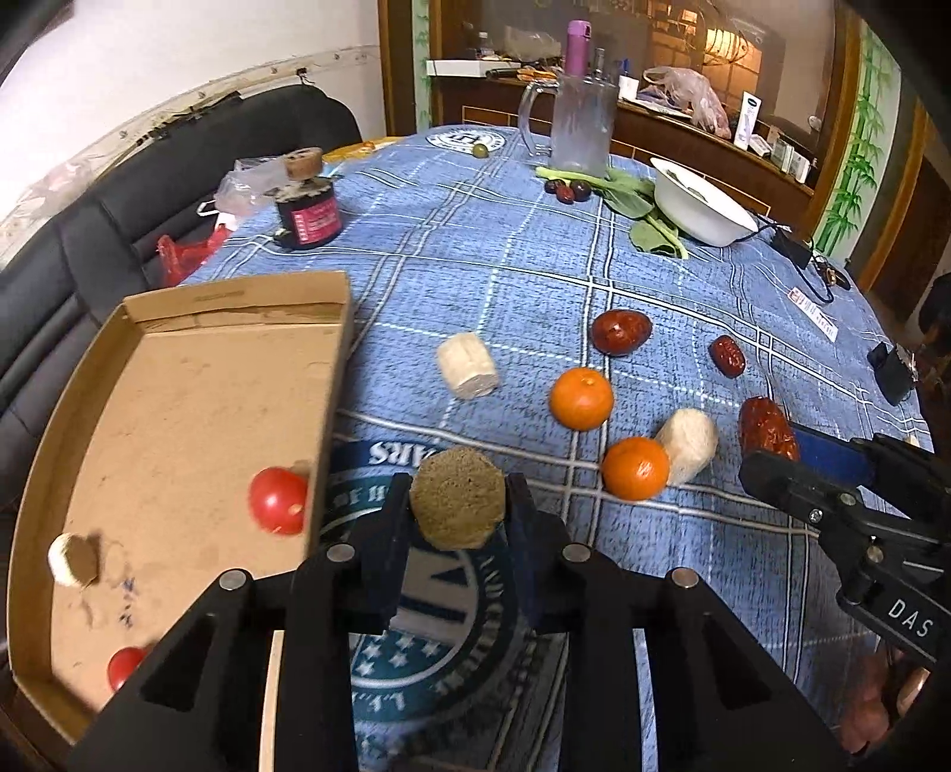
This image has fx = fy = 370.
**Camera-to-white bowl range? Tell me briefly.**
Maybe 281 millimeters.

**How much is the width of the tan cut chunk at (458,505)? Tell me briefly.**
Around 28 millimeters across.

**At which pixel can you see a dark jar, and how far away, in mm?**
(306,217), 275 millimeters

